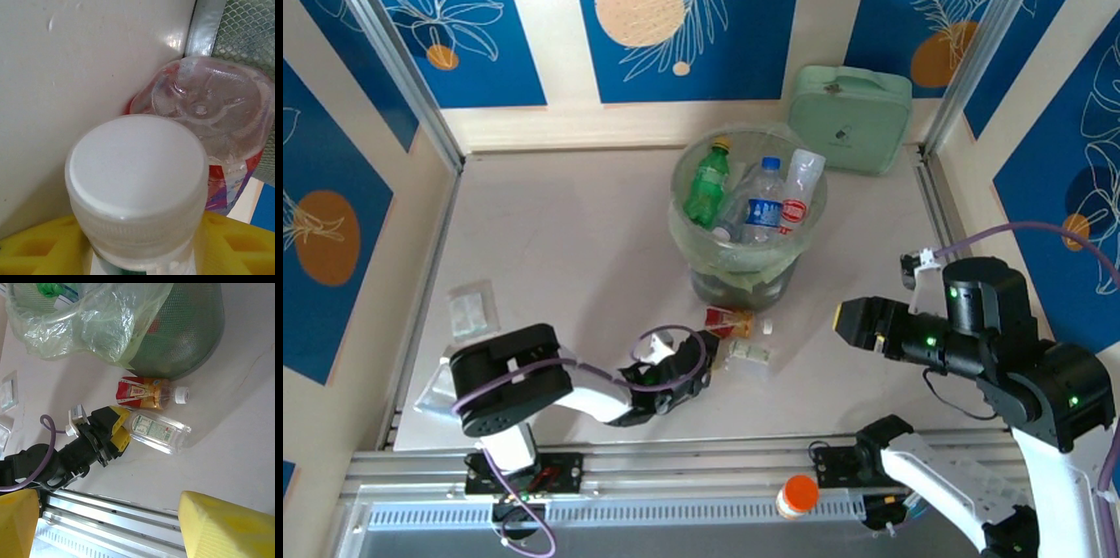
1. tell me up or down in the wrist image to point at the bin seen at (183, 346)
up
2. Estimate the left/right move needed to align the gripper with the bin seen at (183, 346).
right by 11 cm
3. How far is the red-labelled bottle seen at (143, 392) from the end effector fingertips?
~33 cm
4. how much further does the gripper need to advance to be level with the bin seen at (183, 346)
~28 cm
